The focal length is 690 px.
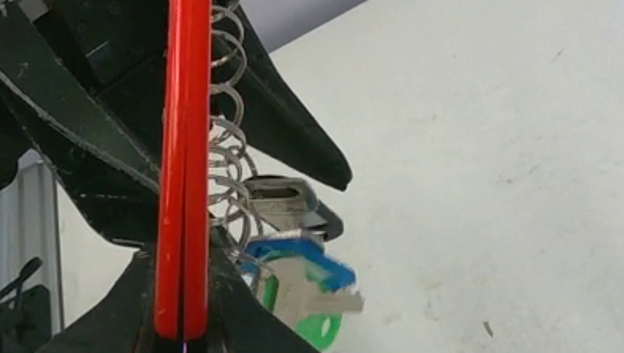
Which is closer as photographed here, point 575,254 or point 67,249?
point 575,254

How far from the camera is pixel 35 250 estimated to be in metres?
0.707

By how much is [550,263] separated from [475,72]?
0.202m

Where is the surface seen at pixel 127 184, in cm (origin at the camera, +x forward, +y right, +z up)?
(24.8, -6.8, -0.3)

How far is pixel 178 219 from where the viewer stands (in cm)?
9.4

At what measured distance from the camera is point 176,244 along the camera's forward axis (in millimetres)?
93

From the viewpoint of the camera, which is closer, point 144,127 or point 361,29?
point 144,127

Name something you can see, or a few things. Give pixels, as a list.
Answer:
- red band (181,110)

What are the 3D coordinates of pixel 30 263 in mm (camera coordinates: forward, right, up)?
(667, -286, -89)

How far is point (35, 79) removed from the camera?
22.0 centimetres

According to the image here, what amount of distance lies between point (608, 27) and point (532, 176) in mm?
159

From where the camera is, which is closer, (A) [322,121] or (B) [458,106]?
(B) [458,106]

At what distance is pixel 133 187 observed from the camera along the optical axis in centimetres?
24.8

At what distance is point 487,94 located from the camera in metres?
0.626

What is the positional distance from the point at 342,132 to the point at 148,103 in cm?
40.7

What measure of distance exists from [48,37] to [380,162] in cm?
41.4

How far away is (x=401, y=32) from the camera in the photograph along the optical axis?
70.8 centimetres

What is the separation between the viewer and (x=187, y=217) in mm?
95
